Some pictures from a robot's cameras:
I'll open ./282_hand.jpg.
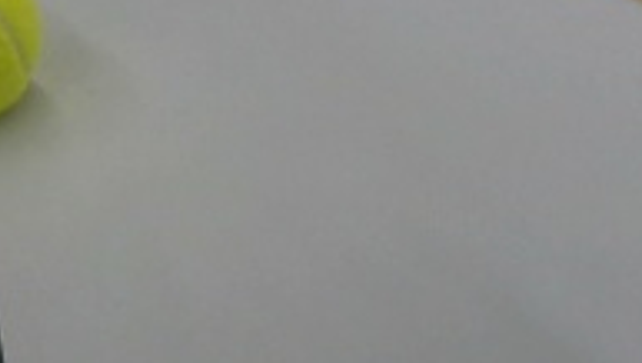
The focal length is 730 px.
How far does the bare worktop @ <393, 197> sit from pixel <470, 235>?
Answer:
30 mm.
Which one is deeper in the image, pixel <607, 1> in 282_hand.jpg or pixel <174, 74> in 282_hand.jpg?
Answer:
Pixel <607, 1> in 282_hand.jpg.
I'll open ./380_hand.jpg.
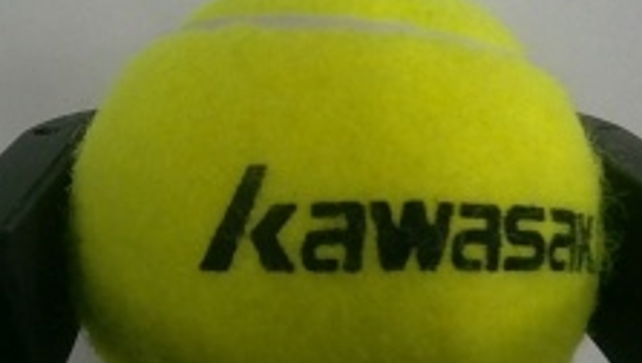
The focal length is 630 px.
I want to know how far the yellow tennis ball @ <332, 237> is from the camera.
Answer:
62 mm.
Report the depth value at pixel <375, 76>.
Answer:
66 mm.
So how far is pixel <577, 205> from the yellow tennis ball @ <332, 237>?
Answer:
30 mm.
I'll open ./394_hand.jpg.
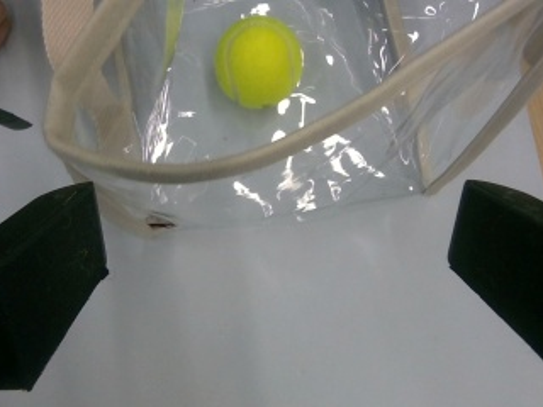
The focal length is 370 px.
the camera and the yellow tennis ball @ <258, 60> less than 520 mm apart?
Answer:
Yes.
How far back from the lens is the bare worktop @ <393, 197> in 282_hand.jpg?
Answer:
266 mm.
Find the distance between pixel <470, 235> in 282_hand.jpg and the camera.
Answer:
257 mm.
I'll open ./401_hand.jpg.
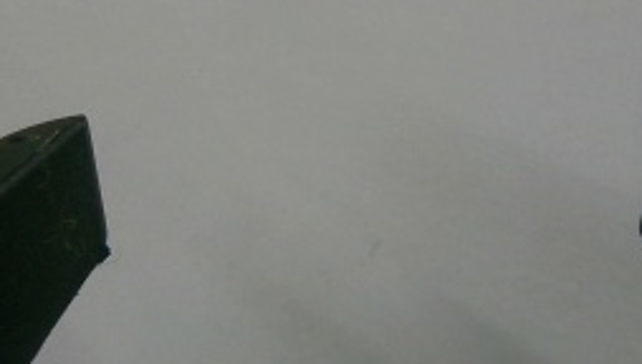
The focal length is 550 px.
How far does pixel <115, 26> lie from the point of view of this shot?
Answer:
231 mm.
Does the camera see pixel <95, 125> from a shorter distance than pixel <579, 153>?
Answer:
No.
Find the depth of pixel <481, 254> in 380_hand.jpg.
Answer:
65 mm.
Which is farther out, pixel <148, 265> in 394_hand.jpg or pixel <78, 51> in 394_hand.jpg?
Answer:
Pixel <148, 265> in 394_hand.jpg.
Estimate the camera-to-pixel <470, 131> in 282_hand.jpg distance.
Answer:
297 mm.
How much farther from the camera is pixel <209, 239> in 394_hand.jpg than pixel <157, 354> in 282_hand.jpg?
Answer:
99 mm.
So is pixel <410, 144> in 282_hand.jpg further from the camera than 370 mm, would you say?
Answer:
No.
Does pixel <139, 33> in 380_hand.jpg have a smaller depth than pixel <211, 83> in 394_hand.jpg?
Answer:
Yes.
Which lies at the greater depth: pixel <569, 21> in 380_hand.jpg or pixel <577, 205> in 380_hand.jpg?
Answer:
Pixel <569, 21> in 380_hand.jpg.
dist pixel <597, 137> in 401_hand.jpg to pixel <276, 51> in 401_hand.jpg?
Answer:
117 mm.
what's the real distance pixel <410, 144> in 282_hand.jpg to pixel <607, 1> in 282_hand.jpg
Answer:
159 mm.
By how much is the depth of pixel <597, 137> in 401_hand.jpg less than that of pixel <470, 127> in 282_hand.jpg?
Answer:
134 mm.
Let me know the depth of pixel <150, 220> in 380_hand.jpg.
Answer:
66 mm.
